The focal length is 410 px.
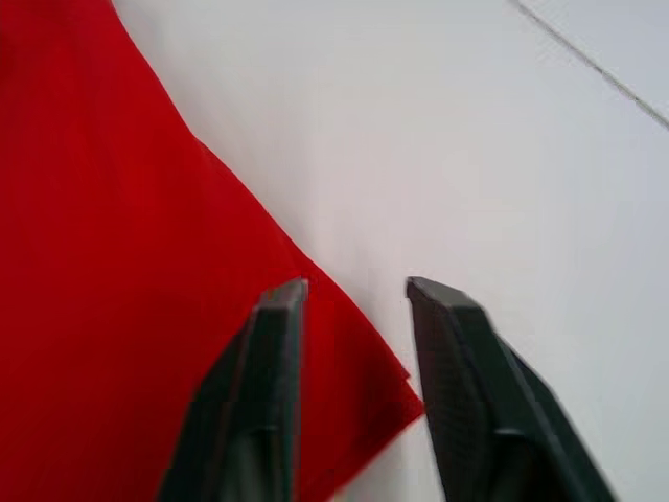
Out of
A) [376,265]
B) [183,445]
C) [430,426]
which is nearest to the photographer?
[183,445]

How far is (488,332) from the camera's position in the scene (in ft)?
0.23

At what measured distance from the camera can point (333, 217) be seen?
140 millimetres

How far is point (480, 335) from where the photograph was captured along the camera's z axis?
0.07 metres

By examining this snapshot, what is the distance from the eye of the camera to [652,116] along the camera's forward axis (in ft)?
0.60

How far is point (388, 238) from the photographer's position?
0.451ft

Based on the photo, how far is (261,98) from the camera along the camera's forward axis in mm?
166

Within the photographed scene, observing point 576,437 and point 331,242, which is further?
point 331,242

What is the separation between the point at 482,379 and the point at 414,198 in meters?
0.09

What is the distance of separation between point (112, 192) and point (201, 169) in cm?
2.9

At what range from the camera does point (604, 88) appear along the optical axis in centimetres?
19.1

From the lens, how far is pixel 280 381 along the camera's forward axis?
6.3 cm

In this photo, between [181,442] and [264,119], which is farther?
[264,119]

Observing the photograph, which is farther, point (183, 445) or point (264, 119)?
point (264, 119)

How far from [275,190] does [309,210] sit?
14 mm

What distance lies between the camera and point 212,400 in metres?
0.06

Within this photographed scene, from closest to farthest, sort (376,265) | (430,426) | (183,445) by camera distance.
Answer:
(183,445) < (430,426) < (376,265)

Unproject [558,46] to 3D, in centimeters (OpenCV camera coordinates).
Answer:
(11.4, -10.3, 20.5)

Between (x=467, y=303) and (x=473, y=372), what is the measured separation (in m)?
0.02

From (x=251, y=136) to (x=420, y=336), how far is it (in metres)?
0.10

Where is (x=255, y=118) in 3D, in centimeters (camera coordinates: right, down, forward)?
(-3.1, -5.1, 16.1)

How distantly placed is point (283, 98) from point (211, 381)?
0.13 metres

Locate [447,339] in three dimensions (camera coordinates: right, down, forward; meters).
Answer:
(0.020, 0.016, 0.071)
